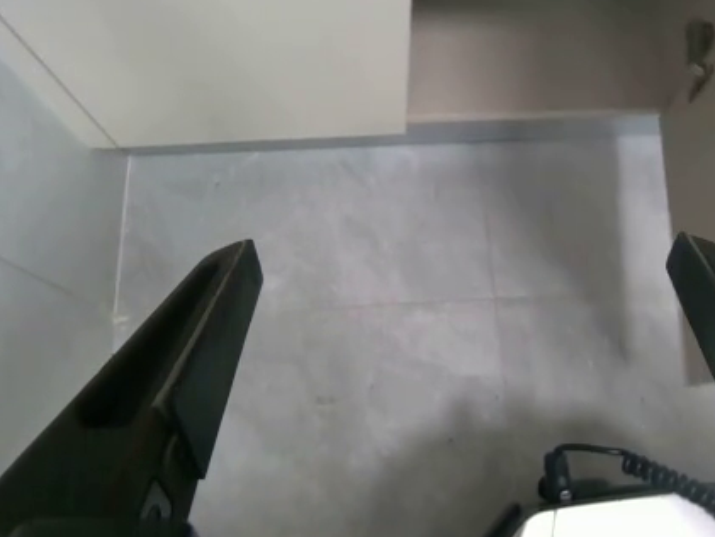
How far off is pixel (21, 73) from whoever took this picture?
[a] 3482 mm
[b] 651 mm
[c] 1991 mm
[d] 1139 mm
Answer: b
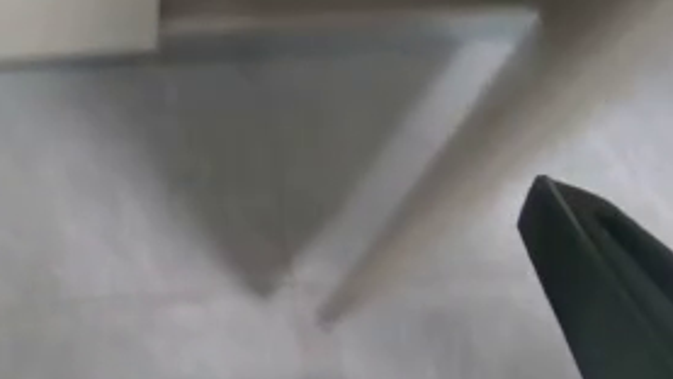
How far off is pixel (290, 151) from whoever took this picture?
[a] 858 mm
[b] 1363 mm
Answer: a
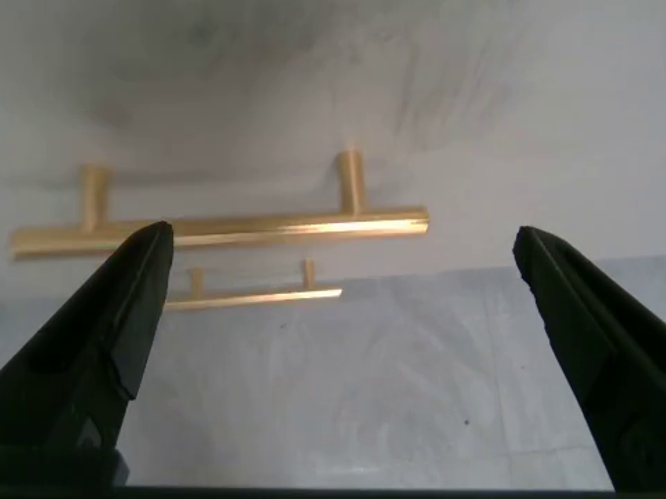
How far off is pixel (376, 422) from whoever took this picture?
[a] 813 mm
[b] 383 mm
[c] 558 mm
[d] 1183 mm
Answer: c
